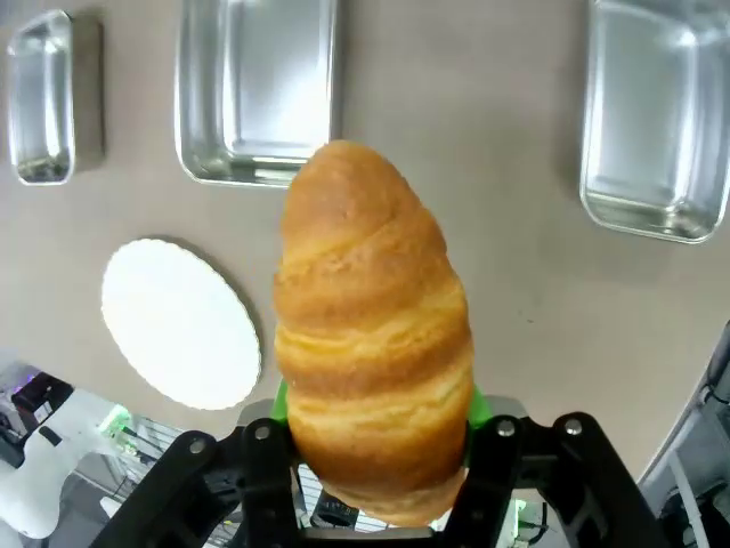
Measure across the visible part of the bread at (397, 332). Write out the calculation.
Real size ≈ 5.1 cm
Edges: (275, 336), (469, 331)
Apparent size = √((469 − 275)² + (336 − 331)²) = 194 px
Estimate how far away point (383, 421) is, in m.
0.095
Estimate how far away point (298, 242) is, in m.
0.098
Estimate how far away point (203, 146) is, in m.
0.315
